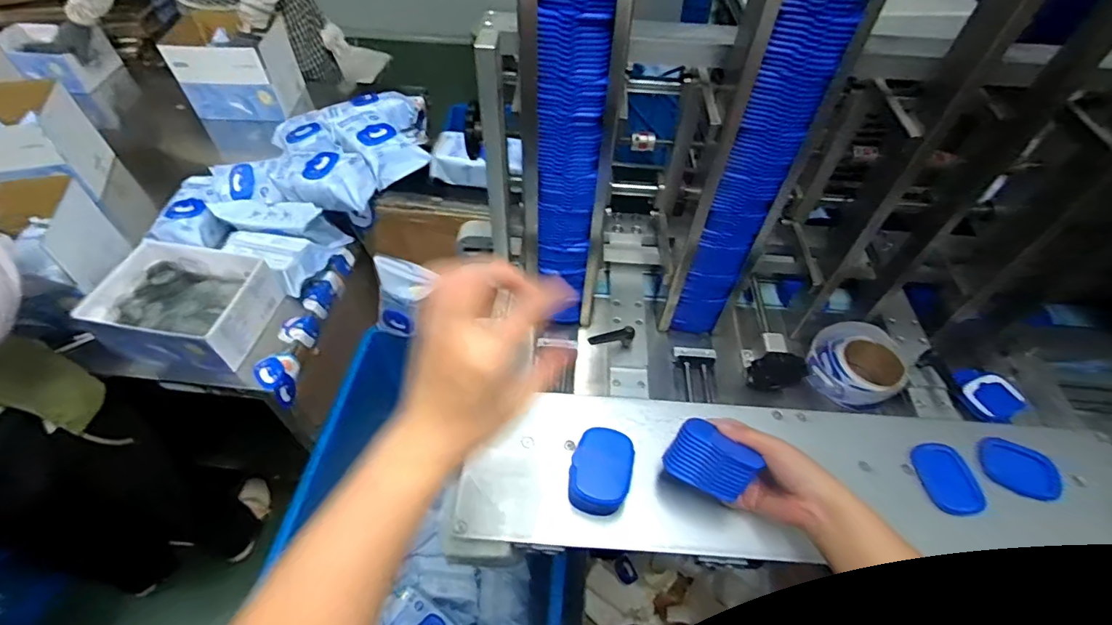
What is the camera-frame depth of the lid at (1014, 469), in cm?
60.0
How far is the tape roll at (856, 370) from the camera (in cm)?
70.8
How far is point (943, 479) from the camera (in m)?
0.586
